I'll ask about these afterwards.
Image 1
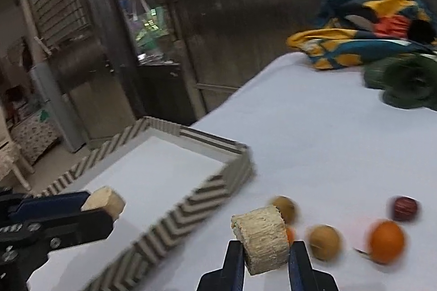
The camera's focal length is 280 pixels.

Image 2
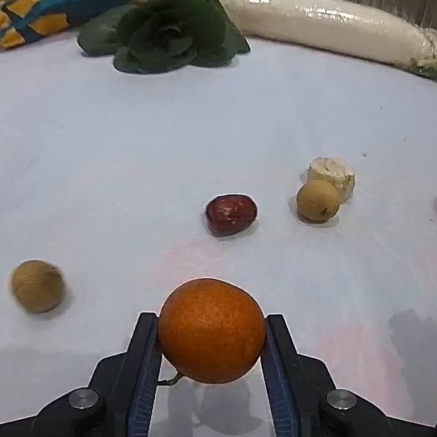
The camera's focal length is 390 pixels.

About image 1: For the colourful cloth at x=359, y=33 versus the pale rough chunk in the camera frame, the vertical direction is up.
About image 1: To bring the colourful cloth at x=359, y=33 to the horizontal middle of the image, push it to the left.
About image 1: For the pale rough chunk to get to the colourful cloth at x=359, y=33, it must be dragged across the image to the right.
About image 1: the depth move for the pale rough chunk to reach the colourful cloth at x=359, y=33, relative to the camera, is farther
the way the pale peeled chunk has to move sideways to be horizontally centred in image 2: left.
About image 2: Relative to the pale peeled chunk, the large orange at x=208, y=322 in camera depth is closer.
